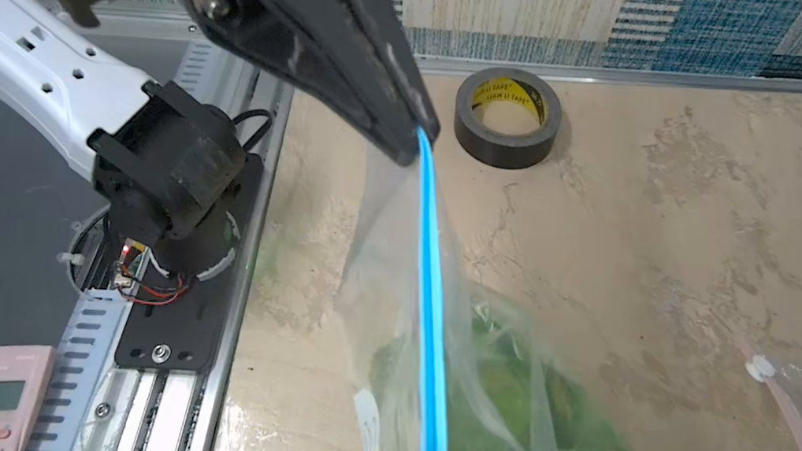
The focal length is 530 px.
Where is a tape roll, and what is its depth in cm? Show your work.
Location: (502, 150)
Edges: (455, 111), (559, 124)
Size in the image = √((559 − 455)² + (124 − 111)²) = 105 px
True size ≈ 10.3 cm
Distance from the camera = focal length × true size ÷ size in the image = 530 × 10.3 ÷ 105 = 52.0 cm
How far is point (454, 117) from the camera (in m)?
0.545
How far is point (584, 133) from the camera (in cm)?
56.1
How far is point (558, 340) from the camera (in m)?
0.431
